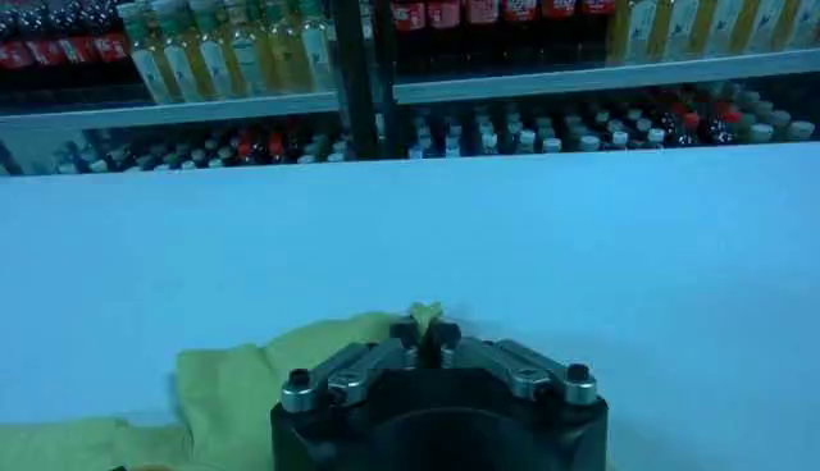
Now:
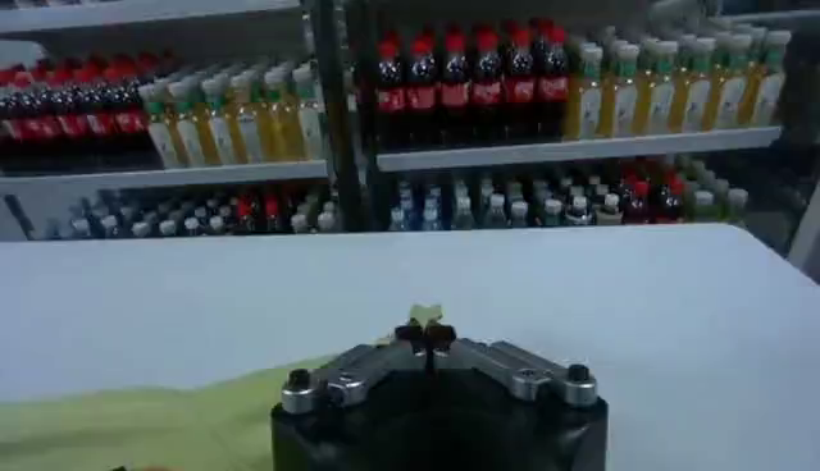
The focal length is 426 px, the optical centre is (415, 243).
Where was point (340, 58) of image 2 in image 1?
out of view
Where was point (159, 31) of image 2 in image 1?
out of view
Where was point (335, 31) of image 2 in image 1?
out of view
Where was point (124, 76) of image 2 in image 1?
out of view
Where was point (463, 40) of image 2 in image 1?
out of view
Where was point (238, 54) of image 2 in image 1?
out of view
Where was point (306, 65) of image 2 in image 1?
out of view
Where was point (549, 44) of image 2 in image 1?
out of view
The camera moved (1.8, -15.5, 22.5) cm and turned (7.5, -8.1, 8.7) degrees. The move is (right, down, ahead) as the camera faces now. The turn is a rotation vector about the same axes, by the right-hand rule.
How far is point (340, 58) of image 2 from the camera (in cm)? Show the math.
Match in image 1: out of view, so can't triangulate
Depth ≈ 80.8 cm
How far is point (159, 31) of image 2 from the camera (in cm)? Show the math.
Match in image 1: out of view, so can't triangulate
Depth ≈ 116.2 cm
